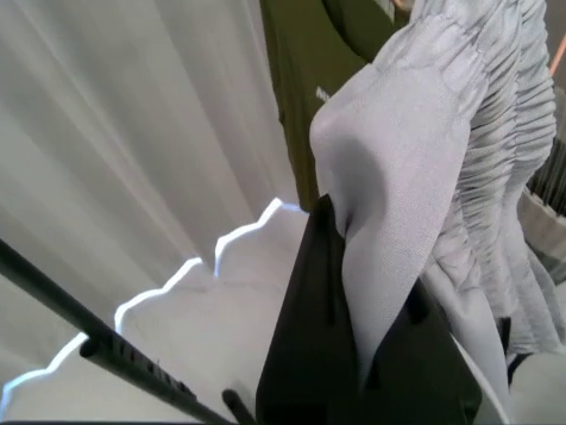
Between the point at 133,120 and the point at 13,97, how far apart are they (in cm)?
25.4

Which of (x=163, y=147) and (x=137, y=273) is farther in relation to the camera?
(x=137, y=273)

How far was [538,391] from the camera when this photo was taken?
36.79 inches

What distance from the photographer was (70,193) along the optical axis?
3.440 ft

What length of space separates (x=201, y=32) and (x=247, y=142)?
1.241 feet

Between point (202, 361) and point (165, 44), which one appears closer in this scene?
point (165, 44)

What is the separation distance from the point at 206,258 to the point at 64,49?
78.3 cm

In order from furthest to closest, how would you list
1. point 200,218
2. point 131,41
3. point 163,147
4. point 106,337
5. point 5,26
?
point 200,218 → point 163,147 → point 131,41 → point 5,26 → point 106,337

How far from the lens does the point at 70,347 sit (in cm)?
131.5

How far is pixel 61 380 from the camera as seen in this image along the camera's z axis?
128.3 centimetres

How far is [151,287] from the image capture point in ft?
4.587

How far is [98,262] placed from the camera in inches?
47.96

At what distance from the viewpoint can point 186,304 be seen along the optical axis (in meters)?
1.367

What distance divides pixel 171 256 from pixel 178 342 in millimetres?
290

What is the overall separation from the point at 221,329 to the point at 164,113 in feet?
2.266

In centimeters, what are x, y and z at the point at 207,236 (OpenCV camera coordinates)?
(-26.4, 8.6, 139.7)

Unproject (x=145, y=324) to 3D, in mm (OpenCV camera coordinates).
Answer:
(-466, 385, 1350)

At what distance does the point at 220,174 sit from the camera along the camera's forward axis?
50.86 inches

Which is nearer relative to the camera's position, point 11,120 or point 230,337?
point 11,120

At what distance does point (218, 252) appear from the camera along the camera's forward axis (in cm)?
145.7

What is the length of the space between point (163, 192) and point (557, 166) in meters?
1.188

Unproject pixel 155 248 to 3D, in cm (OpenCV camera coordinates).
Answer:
(-42.0, 12.0, 131.1)

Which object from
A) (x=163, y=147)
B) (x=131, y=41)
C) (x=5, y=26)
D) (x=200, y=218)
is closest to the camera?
(x=5, y=26)
